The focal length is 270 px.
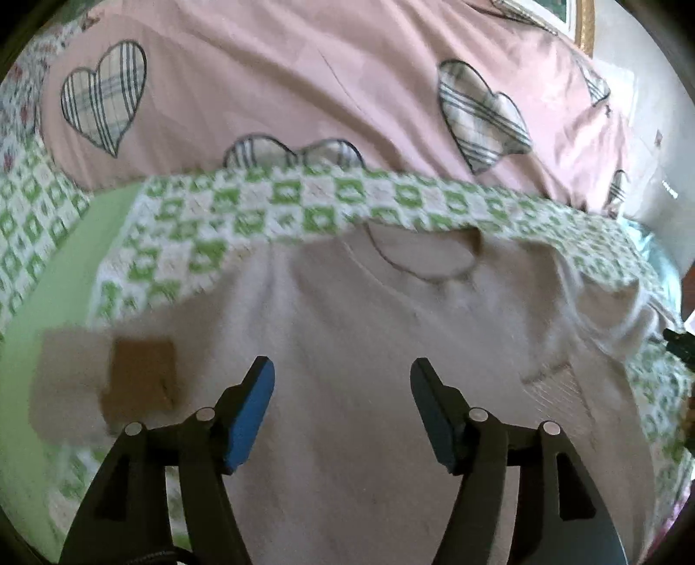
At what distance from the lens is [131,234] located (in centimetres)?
26.8

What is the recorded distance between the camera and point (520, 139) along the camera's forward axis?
0.32m

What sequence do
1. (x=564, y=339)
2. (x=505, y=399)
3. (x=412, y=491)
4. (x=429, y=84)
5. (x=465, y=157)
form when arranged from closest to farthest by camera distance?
(x=412, y=491) < (x=505, y=399) < (x=564, y=339) < (x=429, y=84) < (x=465, y=157)

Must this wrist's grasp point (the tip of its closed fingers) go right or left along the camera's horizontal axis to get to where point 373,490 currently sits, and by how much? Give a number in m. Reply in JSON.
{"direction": "right", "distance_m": 0.023}

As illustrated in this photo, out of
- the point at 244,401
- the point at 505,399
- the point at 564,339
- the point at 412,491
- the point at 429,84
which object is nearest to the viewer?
the point at 244,401

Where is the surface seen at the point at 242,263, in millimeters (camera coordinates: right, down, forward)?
(-100, -29, 258)

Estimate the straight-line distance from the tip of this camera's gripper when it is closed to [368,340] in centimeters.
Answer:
9.6

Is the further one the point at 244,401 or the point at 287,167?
the point at 287,167

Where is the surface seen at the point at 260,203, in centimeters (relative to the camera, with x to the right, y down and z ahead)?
(-10.3, -11.3, 31.7)

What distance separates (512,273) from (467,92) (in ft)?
0.89

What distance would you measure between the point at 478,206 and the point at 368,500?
1.329ft

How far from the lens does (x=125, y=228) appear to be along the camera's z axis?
27.1 centimetres

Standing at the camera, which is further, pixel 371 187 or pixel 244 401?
pixel 371 187

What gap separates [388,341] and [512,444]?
165 mm

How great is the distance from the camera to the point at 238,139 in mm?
309

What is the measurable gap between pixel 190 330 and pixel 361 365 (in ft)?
0.51

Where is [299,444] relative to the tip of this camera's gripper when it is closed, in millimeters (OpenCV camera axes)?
(-30, 75, 39)

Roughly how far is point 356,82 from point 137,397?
16.16 inches

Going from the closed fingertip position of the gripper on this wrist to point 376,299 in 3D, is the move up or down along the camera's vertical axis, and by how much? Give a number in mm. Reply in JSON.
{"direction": "up", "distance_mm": 29}

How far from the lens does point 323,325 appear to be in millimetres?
226

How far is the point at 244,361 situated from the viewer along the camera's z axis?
19.5 centimetres

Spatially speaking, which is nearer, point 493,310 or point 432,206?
point 493,310

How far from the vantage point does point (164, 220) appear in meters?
0.29

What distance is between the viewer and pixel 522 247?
0.30 m

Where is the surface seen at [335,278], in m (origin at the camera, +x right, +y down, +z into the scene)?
(-0.006, -0.014, 0.258)

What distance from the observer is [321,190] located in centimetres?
33.0

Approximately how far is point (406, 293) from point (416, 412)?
0.12 m
